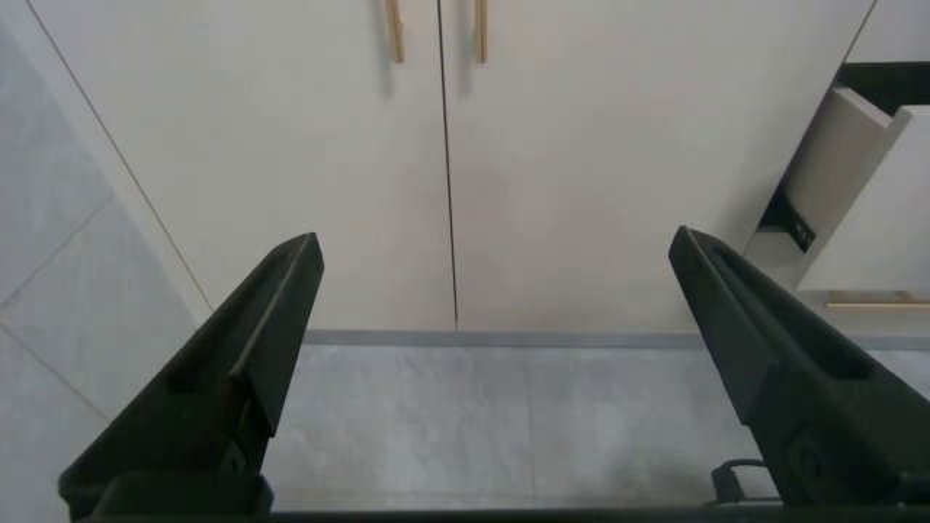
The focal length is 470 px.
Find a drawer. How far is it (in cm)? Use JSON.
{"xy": [858, 176], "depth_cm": 45.8}
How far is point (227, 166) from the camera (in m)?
0.556
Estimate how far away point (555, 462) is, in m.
0.715
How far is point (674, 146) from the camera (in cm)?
52.9
